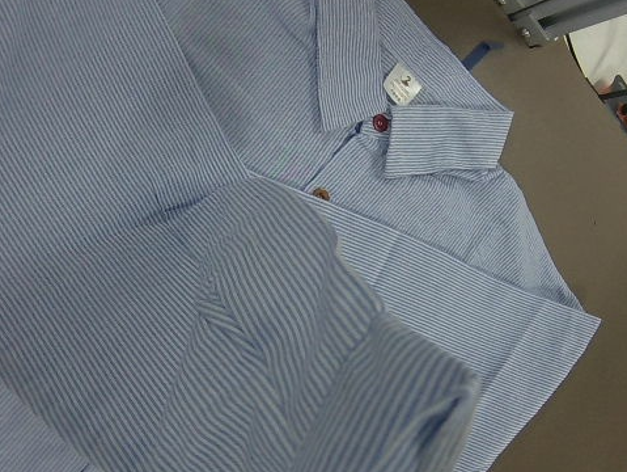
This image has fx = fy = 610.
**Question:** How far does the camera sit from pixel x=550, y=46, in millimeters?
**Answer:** Around 489 mm

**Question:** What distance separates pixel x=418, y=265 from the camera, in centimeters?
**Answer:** Around 46 cm

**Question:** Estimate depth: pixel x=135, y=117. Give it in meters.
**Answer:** Around 0.38 m

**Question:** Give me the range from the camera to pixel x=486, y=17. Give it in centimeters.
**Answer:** Around 47 cm

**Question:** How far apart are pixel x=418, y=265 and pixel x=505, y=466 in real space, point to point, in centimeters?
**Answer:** Around 19 cm

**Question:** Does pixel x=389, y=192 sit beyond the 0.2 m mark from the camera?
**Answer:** Yes

